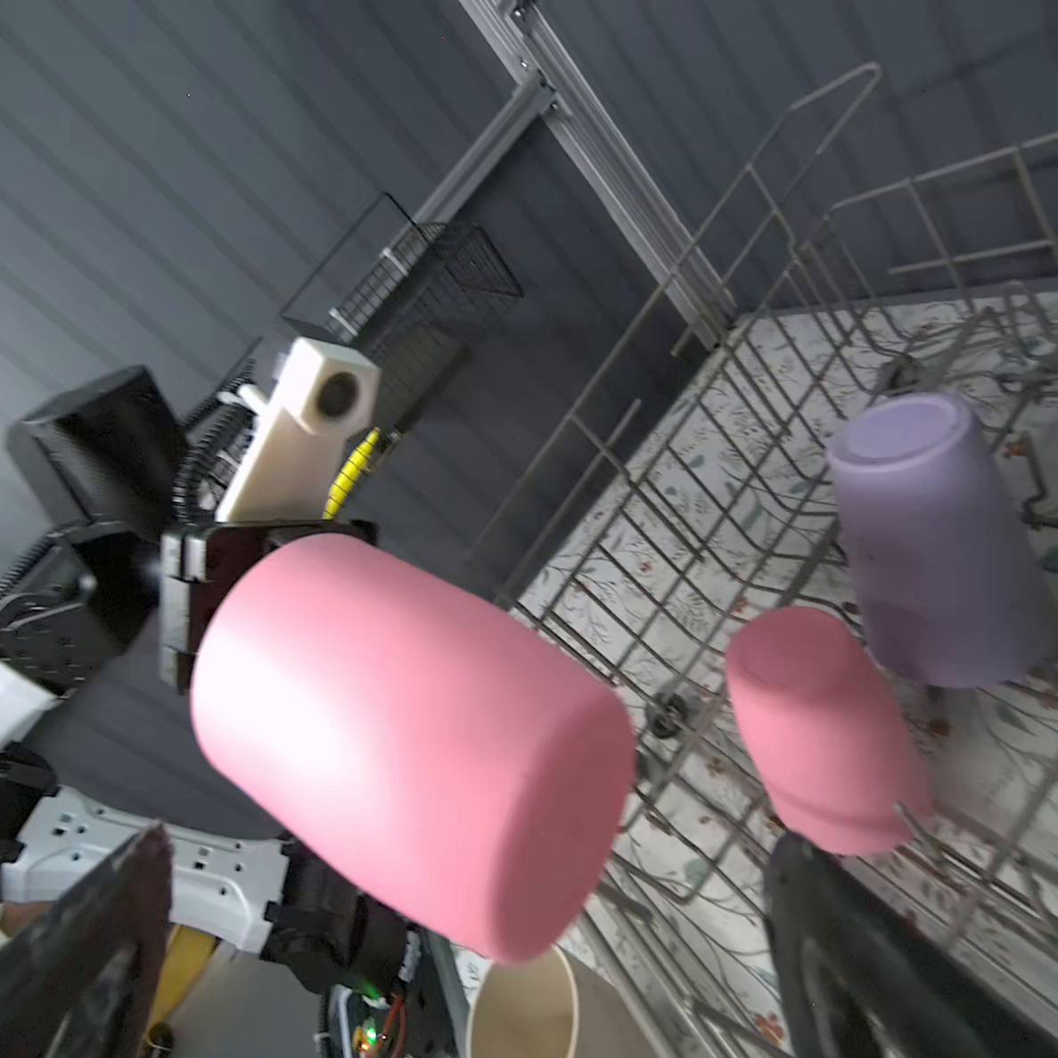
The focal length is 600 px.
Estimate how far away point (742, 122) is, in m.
0.601
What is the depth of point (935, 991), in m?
0.064
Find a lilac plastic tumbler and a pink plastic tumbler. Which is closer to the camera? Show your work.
Lilac plastic tumbler: at (959, 621), depth ≈ 29.0 cm
Pink plastic tumbler: at (413, 729), depth ≈ 12.6 cm
Comparison: 12.6 < 29.0
Closer: pink plastic tumbler
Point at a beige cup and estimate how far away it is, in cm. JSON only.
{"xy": [549, 1019], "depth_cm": 36.3}
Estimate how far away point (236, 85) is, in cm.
63.0
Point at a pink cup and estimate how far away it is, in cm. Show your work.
Pixel: (816, 710)
Opposite edges: (756, 765), (895, 700)
Size in pixels = √((895 - 756)² + (765 - 700)²) = 153 px
Real size ≈ 7.0 cm
Distance = focal length × real size / size in pixels = 600 × 7.0 / 153 = 27.5 cm
